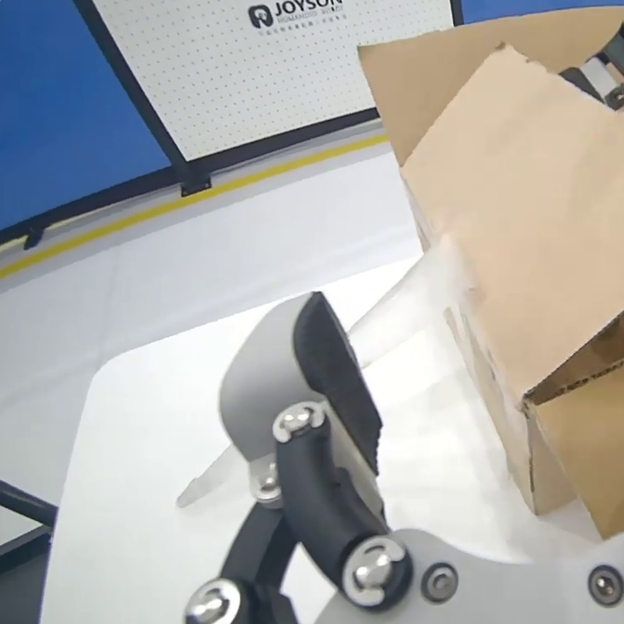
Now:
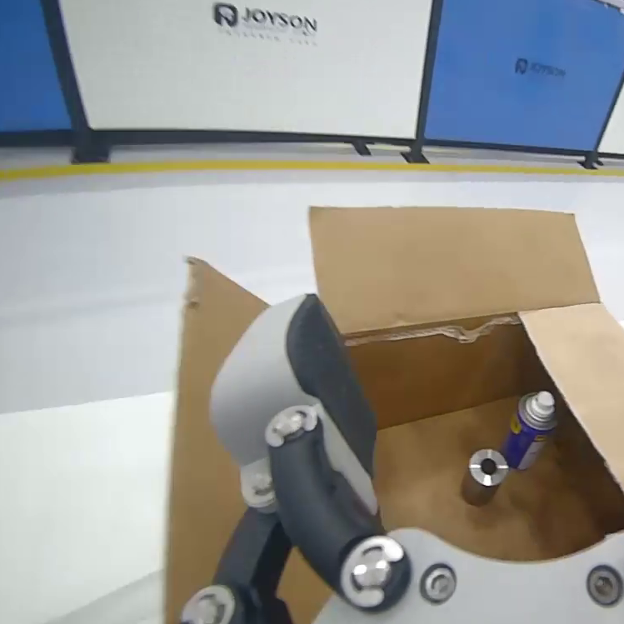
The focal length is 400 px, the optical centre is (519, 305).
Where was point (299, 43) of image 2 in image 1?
[331, 21]
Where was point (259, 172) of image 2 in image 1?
[333, 158]
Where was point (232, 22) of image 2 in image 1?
[268, 21]
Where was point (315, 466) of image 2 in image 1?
on the gripper
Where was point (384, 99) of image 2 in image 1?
hidden
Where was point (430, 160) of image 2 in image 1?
hidden
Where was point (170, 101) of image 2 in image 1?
[243, 116]
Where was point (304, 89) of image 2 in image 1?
[348, 65]
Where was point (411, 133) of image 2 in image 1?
hidden
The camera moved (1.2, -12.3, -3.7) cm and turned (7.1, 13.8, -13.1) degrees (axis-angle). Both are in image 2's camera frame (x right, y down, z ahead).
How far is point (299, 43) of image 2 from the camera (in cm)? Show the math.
Match in image 1: (331, 21)
Lens distortion: too large to triangulate
Depth ≈ 175.4 cm
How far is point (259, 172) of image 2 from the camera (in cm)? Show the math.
Match in image 1: (333, 158)
Lens distortion: too large to triangulate
Depth ≈ 184.4 cm
